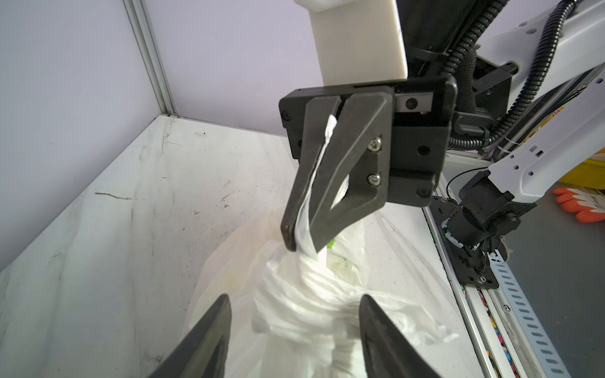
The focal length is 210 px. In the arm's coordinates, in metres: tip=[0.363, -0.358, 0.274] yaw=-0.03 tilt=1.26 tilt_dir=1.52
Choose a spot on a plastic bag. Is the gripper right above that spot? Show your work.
Plastic bag: at (295, 322)
Where the gripper would land: (295, 309)
Offset right in the image: about 0.000 m
Offset up in the image: about -0.005 m
Image right, in the arm's axes = (cos(yaw), sin(yaw)) = (cos(-0.03), sin(-0.03)) = (1.000, -0.030)
Image up, in the arm's axes = (-sin(yaw), cos(yaw)) = (0.030, 1.000)
Move = offset right * image right + offset up * image up = 0.000 * (1.000, -0.030) + (-0.005) * (0.030, 1.000) = (0.000, -0.005) m
Goal = tip + move = (0.363, -0.358) + (0.000, -0.005) = (0.363, -0.363) m
Length of the move = sqrt(0.000^2 + (-0.005)^2) = 0.005 m
Lined up (within 0.02 m)? 0.005 < 0.02, so yes
